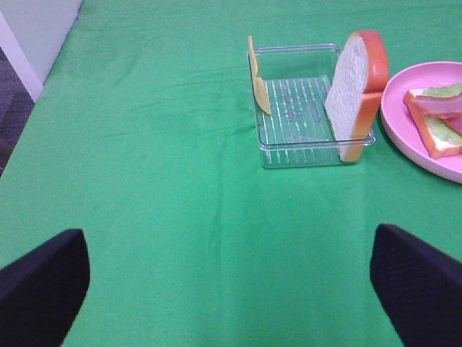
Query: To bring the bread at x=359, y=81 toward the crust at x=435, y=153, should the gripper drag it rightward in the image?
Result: yes
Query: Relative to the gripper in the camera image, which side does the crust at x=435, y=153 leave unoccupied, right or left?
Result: left
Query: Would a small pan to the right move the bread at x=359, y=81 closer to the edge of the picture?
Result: no
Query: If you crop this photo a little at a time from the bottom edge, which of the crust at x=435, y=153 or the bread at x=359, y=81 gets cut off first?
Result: the crust
